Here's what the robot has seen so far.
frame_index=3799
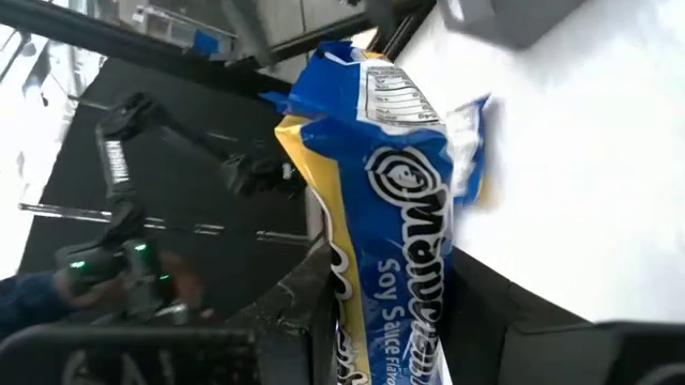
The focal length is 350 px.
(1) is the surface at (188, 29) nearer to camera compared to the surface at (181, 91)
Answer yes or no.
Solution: No.
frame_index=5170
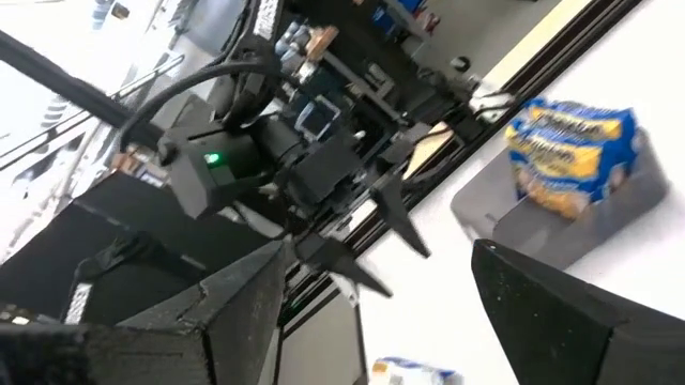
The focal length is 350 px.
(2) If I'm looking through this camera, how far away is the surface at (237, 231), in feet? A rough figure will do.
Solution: I'd say 11 feet.
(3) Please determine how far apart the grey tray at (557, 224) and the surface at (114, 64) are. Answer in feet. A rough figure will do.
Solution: The distance is about 15 feet.
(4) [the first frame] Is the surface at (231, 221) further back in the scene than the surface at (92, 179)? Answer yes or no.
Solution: Yes.
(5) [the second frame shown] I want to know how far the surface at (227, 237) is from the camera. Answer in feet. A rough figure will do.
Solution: 10 feet.
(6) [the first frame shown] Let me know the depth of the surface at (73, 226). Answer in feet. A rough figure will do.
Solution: Somewhere near 6 feet.
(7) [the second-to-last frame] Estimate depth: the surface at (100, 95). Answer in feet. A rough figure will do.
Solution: 8 feet.
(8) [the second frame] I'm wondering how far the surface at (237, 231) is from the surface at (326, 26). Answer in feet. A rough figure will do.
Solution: I get 10 feet.
